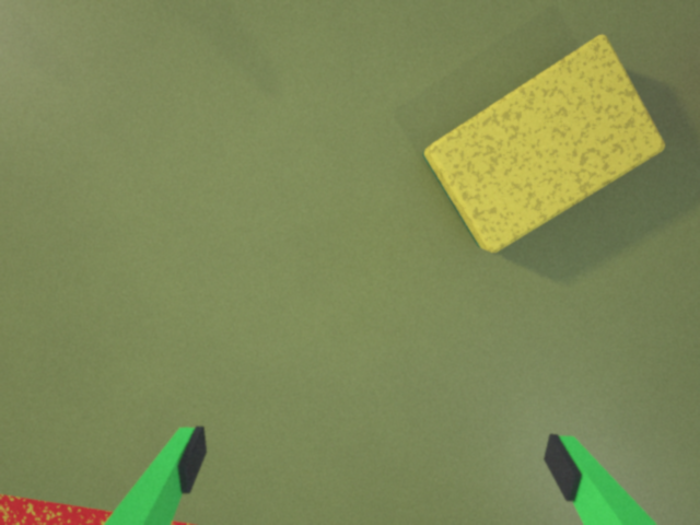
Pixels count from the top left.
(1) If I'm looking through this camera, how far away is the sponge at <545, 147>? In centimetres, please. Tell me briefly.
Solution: It's 22.2 cm away.
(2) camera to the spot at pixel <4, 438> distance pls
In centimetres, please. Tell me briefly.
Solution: I'd estimate 28.4 cm.
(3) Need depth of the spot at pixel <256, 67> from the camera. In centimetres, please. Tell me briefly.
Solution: The spot at pixel <256, 67> sits about 24.7 cm away.
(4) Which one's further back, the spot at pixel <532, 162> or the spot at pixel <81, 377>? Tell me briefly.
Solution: The spot at pixel <81, 377> is more distant.
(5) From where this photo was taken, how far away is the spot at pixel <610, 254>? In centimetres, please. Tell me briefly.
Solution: It's roughly 25.5 cm from the lens.
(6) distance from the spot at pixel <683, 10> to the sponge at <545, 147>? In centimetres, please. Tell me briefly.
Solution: 11.2 cm
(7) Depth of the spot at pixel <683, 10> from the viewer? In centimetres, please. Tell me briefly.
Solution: I'd say 23.5 cm.
